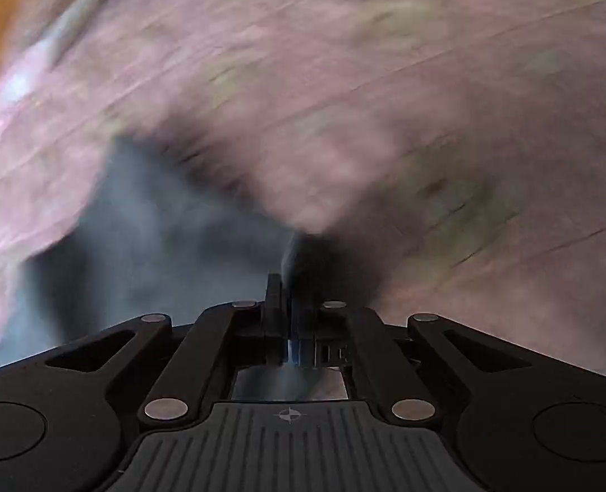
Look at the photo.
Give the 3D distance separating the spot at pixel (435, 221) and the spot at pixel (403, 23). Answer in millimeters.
122 millimeters
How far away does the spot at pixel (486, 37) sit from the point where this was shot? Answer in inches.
7.3 inches
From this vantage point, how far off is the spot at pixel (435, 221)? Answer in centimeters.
17.2 centimeters
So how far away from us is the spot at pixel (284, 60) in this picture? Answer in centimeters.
23.6 centimeters
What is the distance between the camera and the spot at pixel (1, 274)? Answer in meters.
0.307 meters
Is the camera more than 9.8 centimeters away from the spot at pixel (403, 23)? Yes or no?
yes
